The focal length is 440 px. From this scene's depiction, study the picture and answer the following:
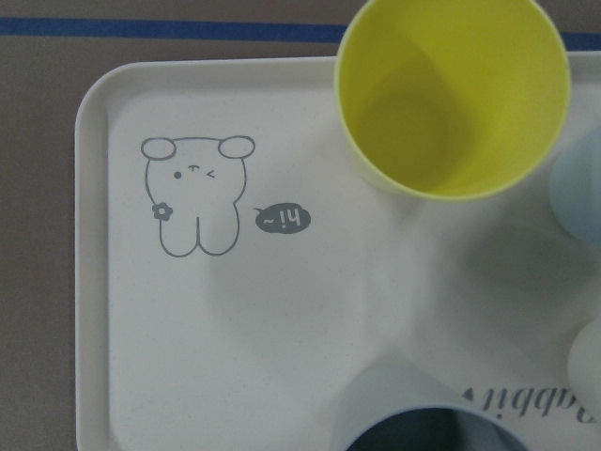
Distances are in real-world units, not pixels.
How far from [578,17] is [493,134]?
0.356 ft

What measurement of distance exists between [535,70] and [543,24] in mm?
16

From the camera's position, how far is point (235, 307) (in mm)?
225

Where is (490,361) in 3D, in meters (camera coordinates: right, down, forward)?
(0.095, 0.066, 0.218)

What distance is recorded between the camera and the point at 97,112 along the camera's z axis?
227mm

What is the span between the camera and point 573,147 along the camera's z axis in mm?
205

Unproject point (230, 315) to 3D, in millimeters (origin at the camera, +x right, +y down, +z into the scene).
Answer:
(-36, 45, 225)

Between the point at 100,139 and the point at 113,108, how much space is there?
1.7cm

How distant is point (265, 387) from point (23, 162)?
175mm

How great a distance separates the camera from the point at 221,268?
226 millimetres

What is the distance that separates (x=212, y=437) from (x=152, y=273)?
0.292ft

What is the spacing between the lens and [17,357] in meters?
0.230

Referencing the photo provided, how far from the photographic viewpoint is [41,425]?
0.752 ft

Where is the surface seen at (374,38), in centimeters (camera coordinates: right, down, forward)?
(2.8, -7.2, 16.6)

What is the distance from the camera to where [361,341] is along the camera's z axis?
22.2cm

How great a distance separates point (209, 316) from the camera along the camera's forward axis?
0.225 metres

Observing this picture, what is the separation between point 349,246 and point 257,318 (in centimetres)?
6.0

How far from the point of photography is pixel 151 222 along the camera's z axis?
0.745ft
